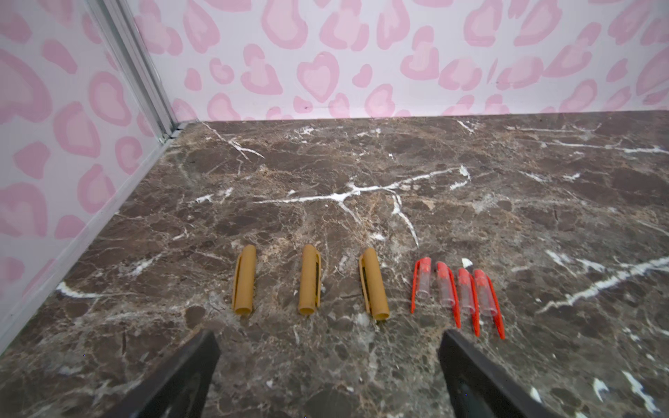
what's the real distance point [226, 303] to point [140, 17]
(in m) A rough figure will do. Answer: 0.43 metres.
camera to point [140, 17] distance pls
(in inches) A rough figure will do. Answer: 14 inches.
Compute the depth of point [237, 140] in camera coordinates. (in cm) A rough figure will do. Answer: 37 centimetres.
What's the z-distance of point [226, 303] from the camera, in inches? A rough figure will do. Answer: 8 inches.
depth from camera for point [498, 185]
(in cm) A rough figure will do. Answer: 29 centimetres.
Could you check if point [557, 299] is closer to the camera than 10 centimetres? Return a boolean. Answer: False
